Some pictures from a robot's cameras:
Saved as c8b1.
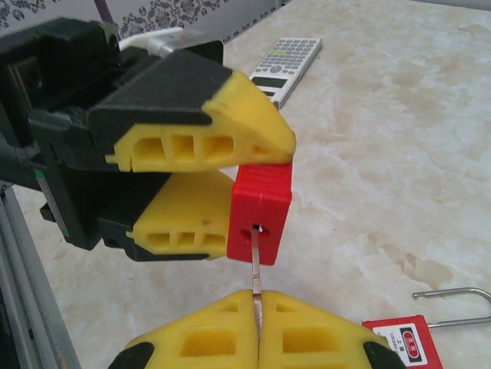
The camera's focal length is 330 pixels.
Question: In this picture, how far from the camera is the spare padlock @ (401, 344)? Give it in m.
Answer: 0.225 m

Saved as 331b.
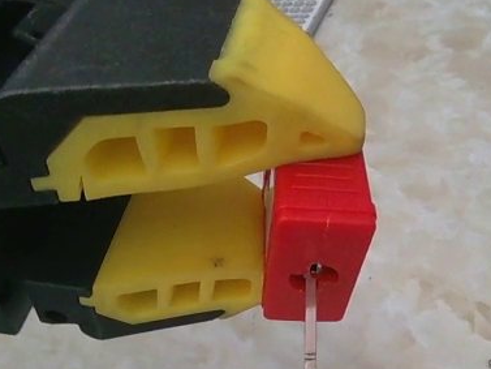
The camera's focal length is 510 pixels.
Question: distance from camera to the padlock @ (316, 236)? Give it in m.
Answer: 0.100 m

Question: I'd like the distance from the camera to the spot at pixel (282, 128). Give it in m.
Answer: 0.100 m

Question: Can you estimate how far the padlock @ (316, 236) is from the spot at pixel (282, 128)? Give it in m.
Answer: 0.022 m

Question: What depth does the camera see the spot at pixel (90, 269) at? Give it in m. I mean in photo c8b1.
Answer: 0.368 m

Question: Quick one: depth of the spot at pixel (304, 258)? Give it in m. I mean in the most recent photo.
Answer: 0.105 m

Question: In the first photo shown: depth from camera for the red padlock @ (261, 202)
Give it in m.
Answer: 0.108 m

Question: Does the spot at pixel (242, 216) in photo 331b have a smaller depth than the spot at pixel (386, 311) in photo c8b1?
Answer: Yes

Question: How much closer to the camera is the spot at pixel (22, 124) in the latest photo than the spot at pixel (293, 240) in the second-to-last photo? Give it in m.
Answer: 0.235 m

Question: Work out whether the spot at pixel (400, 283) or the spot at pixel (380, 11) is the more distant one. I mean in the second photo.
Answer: The spot at pixel (380, 11)

